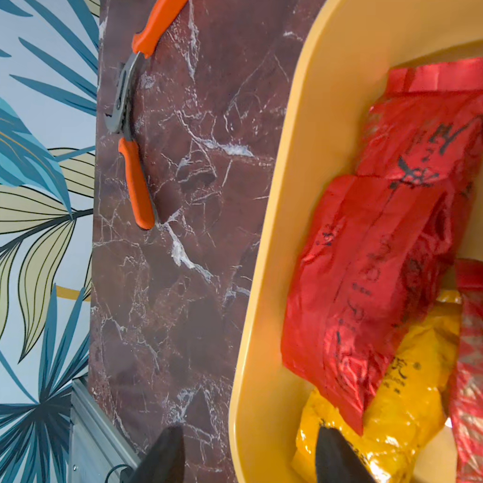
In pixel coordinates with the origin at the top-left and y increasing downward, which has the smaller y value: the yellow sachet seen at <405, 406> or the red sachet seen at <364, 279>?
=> The red sachet.
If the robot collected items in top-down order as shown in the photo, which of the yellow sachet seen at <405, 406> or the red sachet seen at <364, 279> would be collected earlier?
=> The red sachet.
